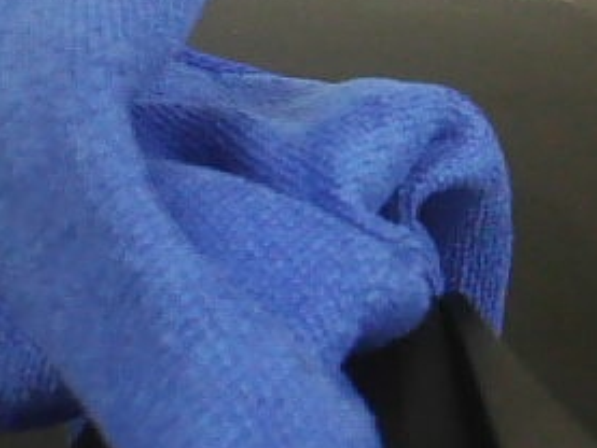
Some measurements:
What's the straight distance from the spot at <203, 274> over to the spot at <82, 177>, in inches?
about 0.6 inches

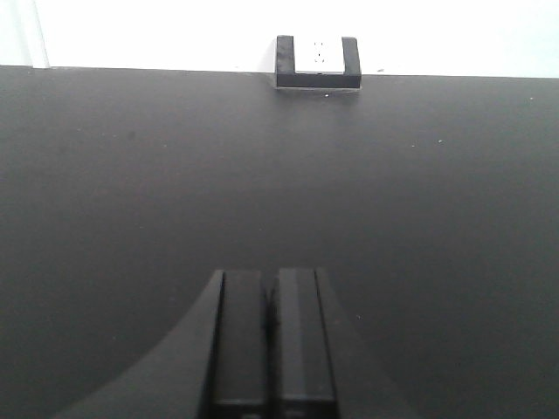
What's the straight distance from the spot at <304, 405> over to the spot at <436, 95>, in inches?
about 29.2 inches

